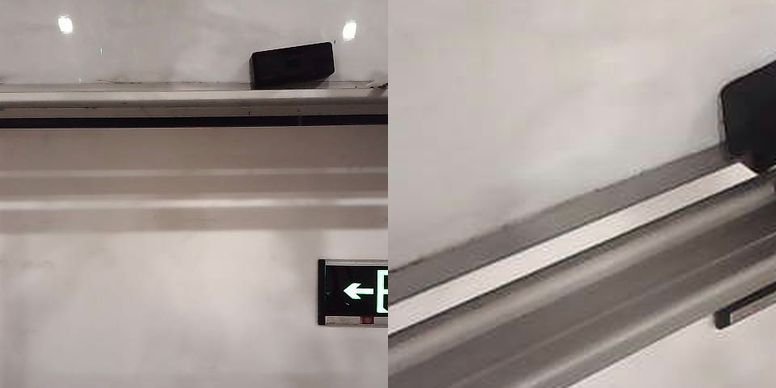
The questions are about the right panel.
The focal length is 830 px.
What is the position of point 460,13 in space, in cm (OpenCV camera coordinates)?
(-5.3, -7.9, 36.3)

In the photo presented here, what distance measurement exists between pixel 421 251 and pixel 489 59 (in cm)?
10.6

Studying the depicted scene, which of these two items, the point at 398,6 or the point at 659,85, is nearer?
the point at 398,6

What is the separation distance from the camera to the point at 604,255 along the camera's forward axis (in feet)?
1.552

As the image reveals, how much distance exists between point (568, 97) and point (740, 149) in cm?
12.1

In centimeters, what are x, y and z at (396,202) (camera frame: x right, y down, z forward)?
(-8.7, 0.3, 40.2)

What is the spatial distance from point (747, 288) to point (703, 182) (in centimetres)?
6.7

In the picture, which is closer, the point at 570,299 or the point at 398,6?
the point at 398,6

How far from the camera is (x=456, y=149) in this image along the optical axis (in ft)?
1.322

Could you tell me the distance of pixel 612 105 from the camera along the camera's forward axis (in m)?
0.437

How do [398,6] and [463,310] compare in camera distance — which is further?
[463,310]

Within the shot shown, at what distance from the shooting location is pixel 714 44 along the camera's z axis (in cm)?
45.0

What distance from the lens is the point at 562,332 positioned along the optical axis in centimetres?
43.6

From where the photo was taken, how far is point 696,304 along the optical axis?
1.493 ft

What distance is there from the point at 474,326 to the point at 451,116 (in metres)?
0.116

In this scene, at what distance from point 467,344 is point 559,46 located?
15.7cm

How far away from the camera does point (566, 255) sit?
0.468 metres

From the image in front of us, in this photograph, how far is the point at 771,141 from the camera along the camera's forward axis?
0.477 meters

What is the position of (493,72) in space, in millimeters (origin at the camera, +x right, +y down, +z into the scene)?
(-41, -57, 389)

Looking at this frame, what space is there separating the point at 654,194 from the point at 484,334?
12.0cm

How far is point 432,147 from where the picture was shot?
1.298ft
